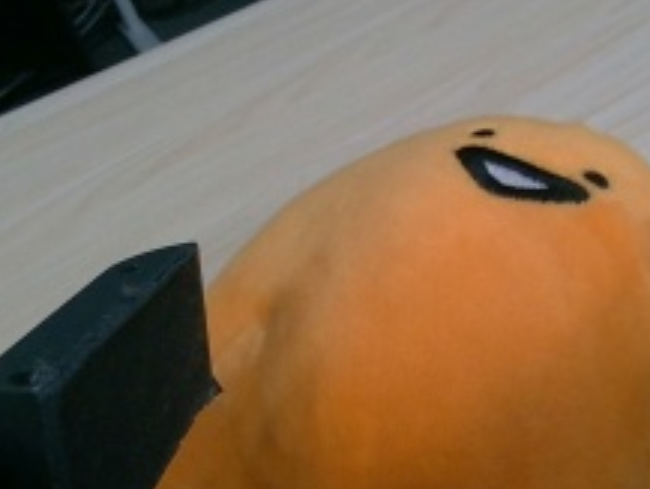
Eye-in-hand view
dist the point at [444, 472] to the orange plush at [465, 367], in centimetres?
About 1.5 centimetres
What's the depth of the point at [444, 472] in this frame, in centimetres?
About 8.9 centimetres
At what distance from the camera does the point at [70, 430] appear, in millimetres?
About 67 millimetres
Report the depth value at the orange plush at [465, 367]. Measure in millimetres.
About 90 millimetres
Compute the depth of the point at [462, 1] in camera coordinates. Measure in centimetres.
About 38.3 centimetres
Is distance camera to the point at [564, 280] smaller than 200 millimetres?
Yes
